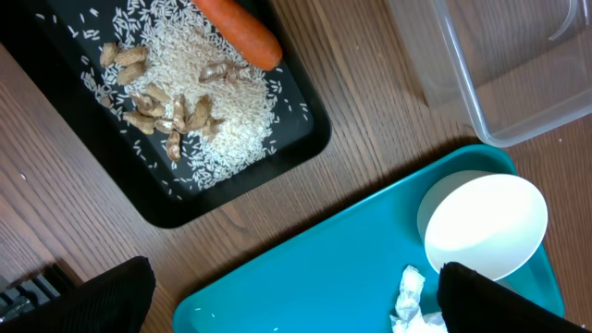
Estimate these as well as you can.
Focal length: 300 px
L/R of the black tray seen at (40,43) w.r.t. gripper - Left.
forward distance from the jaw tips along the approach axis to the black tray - 19 centimetres.
